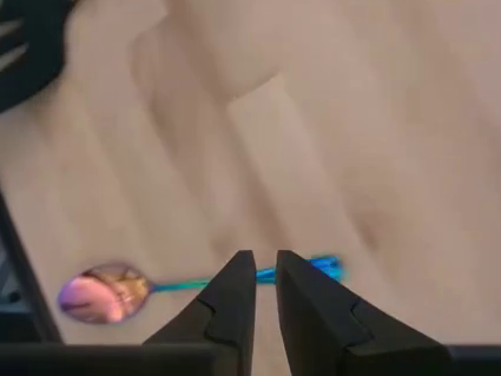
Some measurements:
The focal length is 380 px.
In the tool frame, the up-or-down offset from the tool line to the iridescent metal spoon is 10.3 cm down.
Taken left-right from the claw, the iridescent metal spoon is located 10.1 cm left.
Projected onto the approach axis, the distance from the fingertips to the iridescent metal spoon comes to 13.5 cm.
